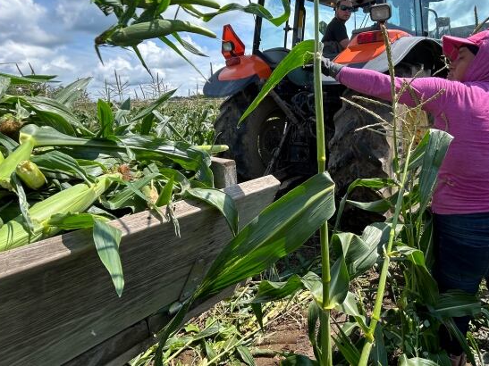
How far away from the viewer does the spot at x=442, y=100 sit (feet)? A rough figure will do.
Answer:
about 5 ft
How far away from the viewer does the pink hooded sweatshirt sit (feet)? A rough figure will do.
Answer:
about 5 ft
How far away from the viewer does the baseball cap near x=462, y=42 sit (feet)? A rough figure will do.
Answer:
about 6 ft
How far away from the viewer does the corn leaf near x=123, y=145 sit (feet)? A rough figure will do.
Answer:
about 4 ft
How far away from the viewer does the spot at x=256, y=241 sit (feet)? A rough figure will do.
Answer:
about 3 ft
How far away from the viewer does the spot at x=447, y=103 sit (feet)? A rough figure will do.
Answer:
about 5 ft
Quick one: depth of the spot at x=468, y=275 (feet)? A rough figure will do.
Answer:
about 6 ft
